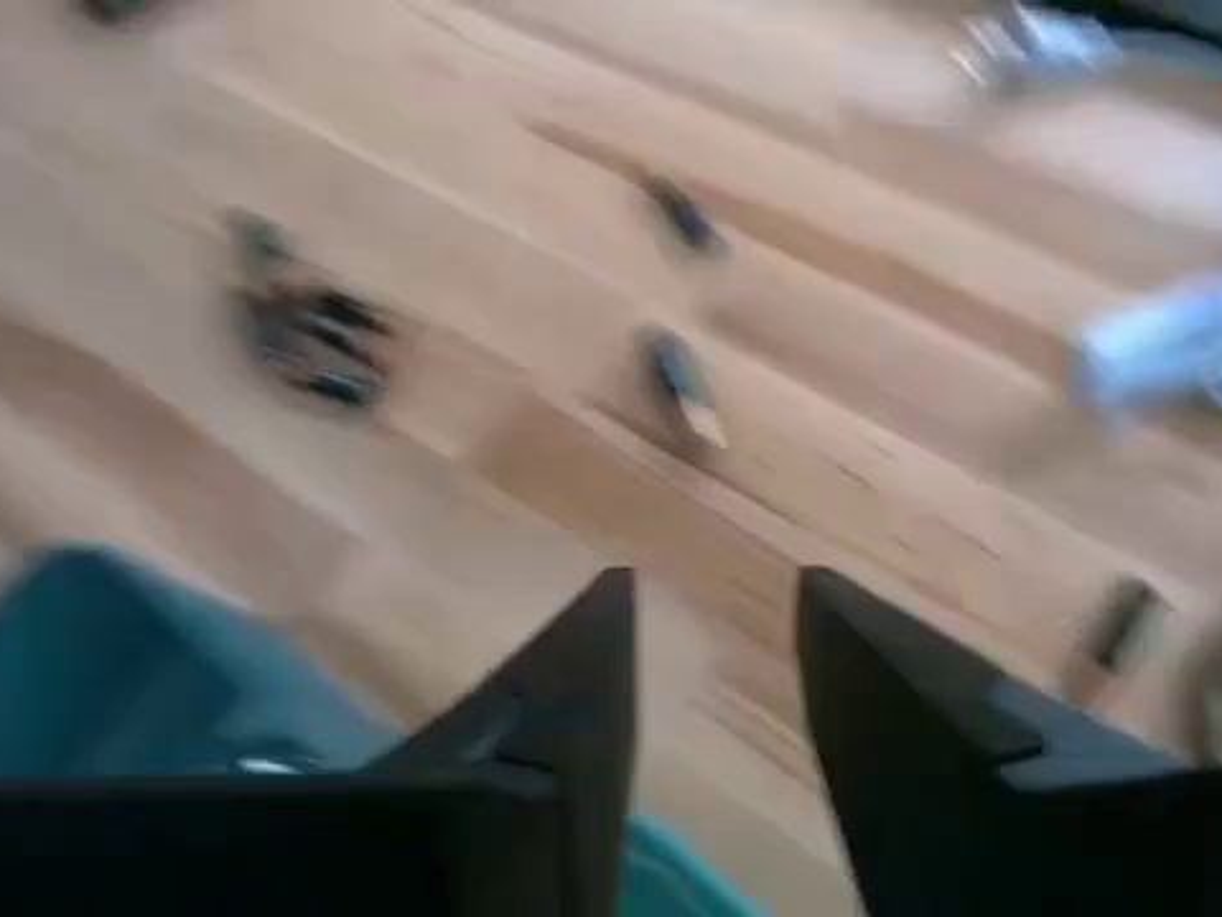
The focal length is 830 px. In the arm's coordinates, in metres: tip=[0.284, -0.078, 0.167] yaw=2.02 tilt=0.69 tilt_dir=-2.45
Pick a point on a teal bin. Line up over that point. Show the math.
Teal bin: at (110, 676)
Where the gripper would land: (784, 672)
Gap right in the picture ~ -0.237 m
Gap up in the picture ~ -0.002 m
Picture right, in the arm's axes = (cos(yaw), sin(yaw)) = (cos(2.02), sin(2.02)) = (-0.434, 0.901)
Picture up, in the arm's axes = (-sin(yaw), cos(yaw)) = (-0.901, -0.434)
Move = gap right * picture right + gap up * picture up = -0.237 * (-0.434, 0.901) + (-0.002) * (-0.901, -0.434) = (0.105, -0.213) m
Goal = tip + move = (0.284, -0.078) + (0.105, -0.213) = (0.389, -0.291) m
Distance to move = sqrt(0.105**2 + (-0.213)**2) = 0.237 m
Lined up to begin with (within 0.02 m)? 0.237 >= 0.02, so no
